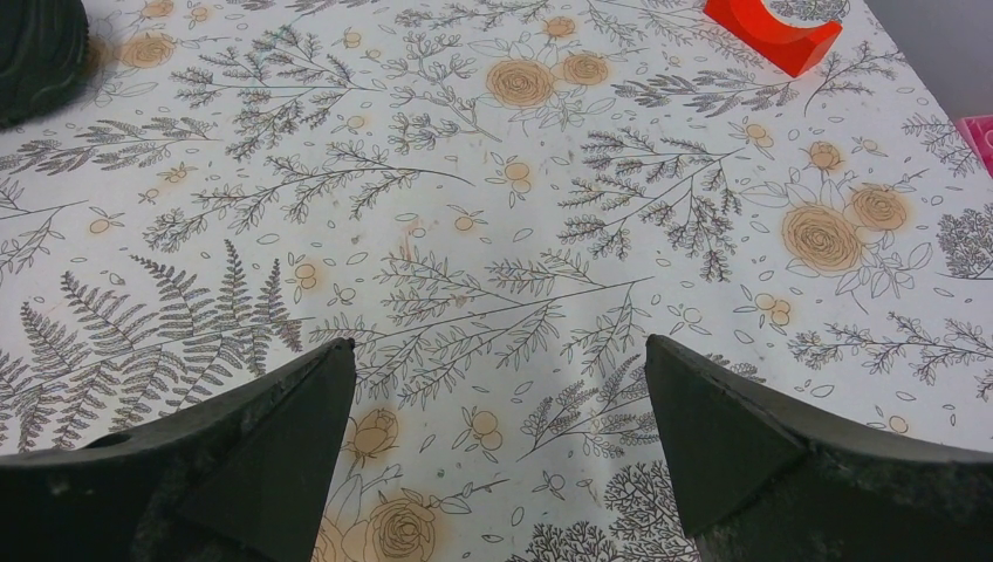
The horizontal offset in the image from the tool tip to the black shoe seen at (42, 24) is 8.9 in to the left.
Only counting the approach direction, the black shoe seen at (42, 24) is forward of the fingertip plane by 7.0 in.
